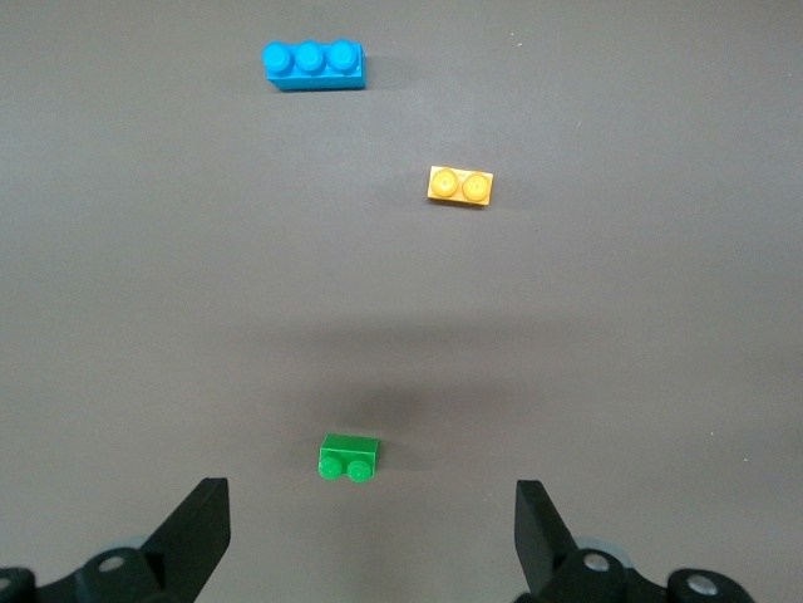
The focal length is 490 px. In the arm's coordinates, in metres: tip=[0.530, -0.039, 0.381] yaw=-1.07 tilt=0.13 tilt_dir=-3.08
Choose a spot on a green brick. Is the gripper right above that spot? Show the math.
Green brick: at (349, 455)
Spot straight below the gripper: (415, 292)
Error right in the picture ~ -0.075 m
Error up in the picture ~ -0.178 m
Picture right, in the arm's axes = (cos(yaw), sin(yaw)) = (cos(-1.07), sin(-1.07)) = (0.480, -0.877)
Picture up, in the arm's axes = (-sin(yaw), cos(yaw)) = (0.877, 0.480)
Move = error right * picture right + error up * picture up = -0.075 * (0.480, -0.877) + (-0.178) * (0.877, 0.480) = (-0.192, -0.020) m
Goal = tip + move = (0.530, -0.039) + (-0.192, -0.020) = (0.338, -0.059) m
Distance to move = sqrt((-0.192)**2 + (-0.020)**2) = 0.193 m
Lined up (within 0.02 m)? 0.193 >= 0.02, so no
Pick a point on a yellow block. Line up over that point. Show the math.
Yellow block: at (449, 185)
Spot straight below the gripper: (415, 292)
Error right in the picture ~ 0.037 m
Error up in the picture ~ 0.114 m
Picture right, in the arm's axes = (cos(yaw), sin(yaw)) = (cos(-1.07), sin(-1.07)) = (0.480, -0.877)
Picture up, in the arm's axes = (-sin(yaw), cos(yaw)) = (0.877, 0.480)
Move = error right * picture right + error up * picture up = 0.037 * (0.480, -0.877) + 0.114 * (0.877, 0.480) = (0.118, 0.022) m
Goal = tip + move = (0.530, -0.039) + (0.118, 0.022) = (0.648, -0.017) m
Distance to move = sqrt(0.118**2 + 0.022**2) = 0.120 m
Lined up to begin with (within 0.02 m)? 0.120 >= 0.02, so no
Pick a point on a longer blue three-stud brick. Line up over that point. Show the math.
Longer blue three-stud brick: at (308, 65)
Spot straight below the gripper: (415, 292)
Error right in the picture ~ -0.098 m
Error up in the picture ~ 0.228 m
Picture right, in the arm's axes = (cos(yaw), sin(yaw)) = (cos(-1.07), sin(-1.07)) = (0.480, -0.877)
Picture up, in the arm's axes = (-sin(yaw), cos(yaw)) = (0.877, 0.480)
Move = error right * picture right + error up * picture up = -0.098 * (0.480, -0.877) + 0.228 * (0.877, 0.480) = (0.153, 0.195) m
Goal = tip + move = (0.530, -0.039) + (0.153, 0.195) = (0.683, 0.156) m
Distance to move = sqrt(0.153**2 + 0.195**2) = 0.248 m
Lined up to begin with (within 0.02 m)? 0.248 >= 0.02, so no
